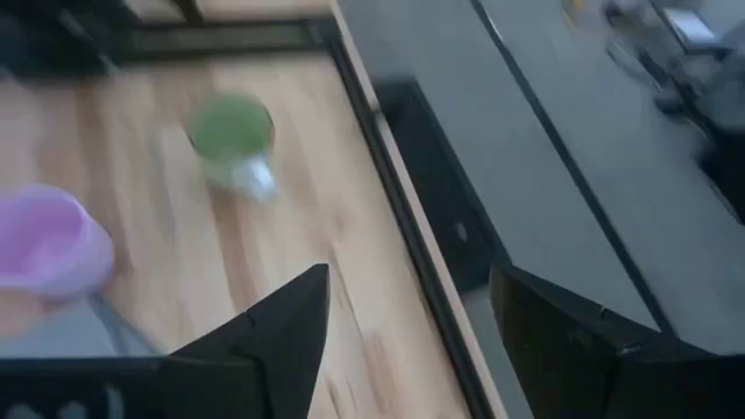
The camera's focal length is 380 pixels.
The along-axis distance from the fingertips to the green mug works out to 31.1 centimetres.
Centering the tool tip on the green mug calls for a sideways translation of 16.4 centimetres to the left.
